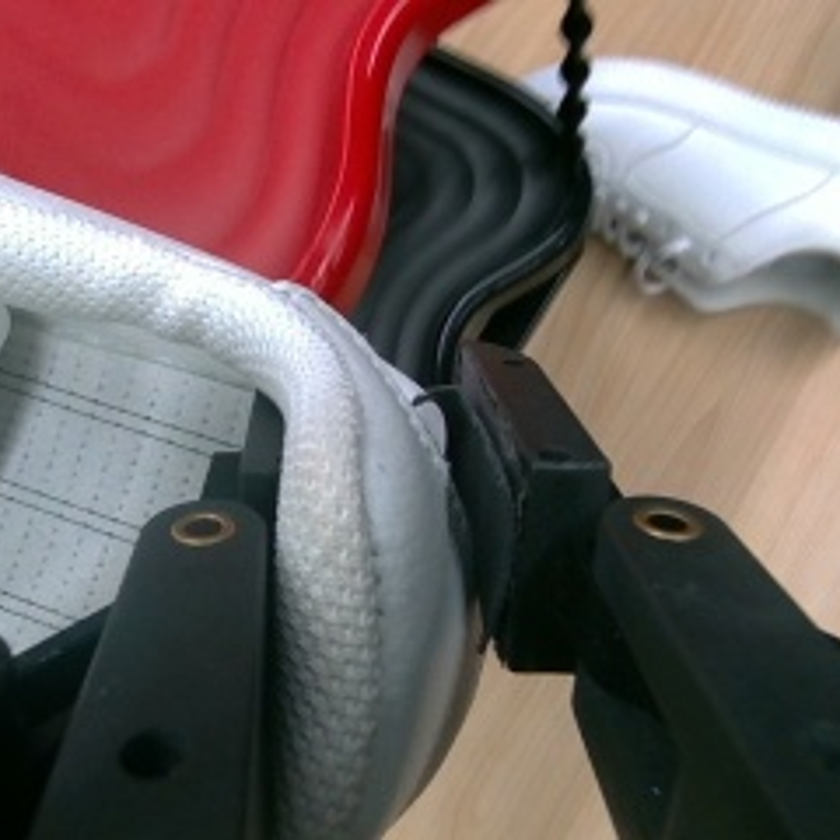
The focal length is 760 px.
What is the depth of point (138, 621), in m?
0.064
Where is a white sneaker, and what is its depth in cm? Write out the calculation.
Pixel: (768, 201)
Opposite edges: (721, 308), (781, 107)
Apparent size = √((781 − 721)² + (308 − 107)²) = 210 px
Actual size ≈ 12.0 cm
Distance from the camera = focal length × actual size ÷ apparent size = 760 × 12.0 ÷ 210 = 43.4 cm
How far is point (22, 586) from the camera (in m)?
0.146
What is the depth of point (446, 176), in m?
0.451
